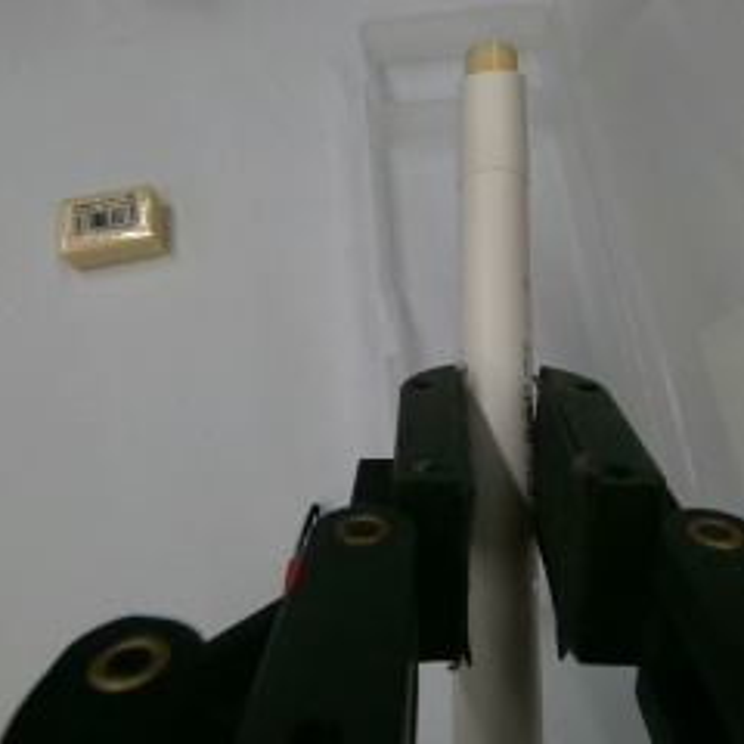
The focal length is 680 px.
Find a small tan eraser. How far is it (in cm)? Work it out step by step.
Position in the image: (113, 224)
Opposite edges: (60, 236), (161, 219)
Apparent size = √((161 − 60)² + (236 − 219)²) = 102 px
Physical size ≈ 3.4 cm
Depth = focal length × physical size / apparent size = 680 × 3.4 / 102 = 22.7 cm
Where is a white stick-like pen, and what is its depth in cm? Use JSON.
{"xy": [497, 686], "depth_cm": 8.6}
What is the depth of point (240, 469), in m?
0.21
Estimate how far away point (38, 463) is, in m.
0.21
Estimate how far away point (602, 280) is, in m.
0.23
